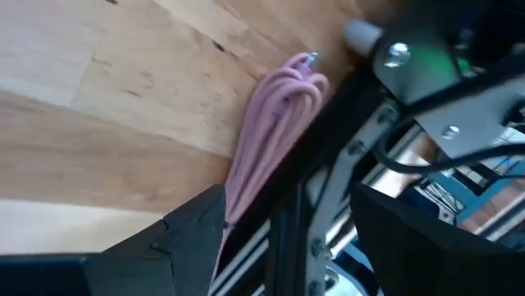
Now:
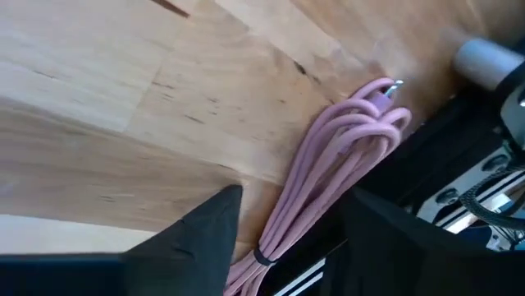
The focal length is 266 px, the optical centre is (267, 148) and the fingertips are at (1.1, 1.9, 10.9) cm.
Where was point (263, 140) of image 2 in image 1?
[198, 111]
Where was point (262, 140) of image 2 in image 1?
[198, 111]
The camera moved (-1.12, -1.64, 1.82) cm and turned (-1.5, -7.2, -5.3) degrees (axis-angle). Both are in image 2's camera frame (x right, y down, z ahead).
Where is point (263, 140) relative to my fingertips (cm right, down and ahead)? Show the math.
Same point in image 1: (198, 111)
Lens distortion: small
Without the rotation = (198, 111) rotated by (1.5, 7.2, 5.3) degrees = (236, 100)
Parallax in y = 100 - 140 = -40 px
Pixels from centre = 100 - 148 = -48 px
Depth = (focal length · move down - pixels from centre · move ahead) / parallax = (266 · (-1.64) - (-48) · 1.82) / (-40) = (-436.24 - (-87.36)) / (-40) = -348.88 / (-40) = 8.7 cm
Right of the camera = (x - centre x) · depth / focal length = (263 - 267) · 8.7 / 266 = -0.1 cm
Down from the camera = (y - centre y) · depth / focal length = (140 - 148) · 8.7 / 266 = -0.3 cm
Offset = (right, down, depth) - fingertips = (-0.1, -0.3, 8.7) - (1.1, 1.9, 10.9) = (-1.2, -2.2, -2.2) cm
Would the fingertips close on that exact spot? no
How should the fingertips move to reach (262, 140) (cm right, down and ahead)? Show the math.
Same point in image 1: (198, 111)
Lens distortion: small
Without the rotation = (198, 111) rotated by (1.5, 7.2, 5.3) degrees = (236, 100)
Parallax in y = 100 - 140 = -40 px
Pixels from centre = 100 - 148 = -48 px
Depth = (focal length · move down - pixels from centre · move ahead) / parallax = (266 · (-1.64) - (-48) · 1.82) / (-40) = (-436.24 - (-87.36)) / (-40) = -348.88 / (-40) = 8.7 cm
Right of the camera = (x - centre x) · depth / focal length = (262 - 267) · 8.7 / 266 = -0.2 cm
Down from the camera = (y - centre y) · depth / focal length = (140 - 148) · 8.7 / 266 = -0.3 cm
Offset = (right, down, depth) - fingertips = (-0.2, -0.3, 8.7) - (1.1, 1.9, 10.9) = (-1.3, -2.2, -2.2) cm
Would the fingertips close on that exact spot? no
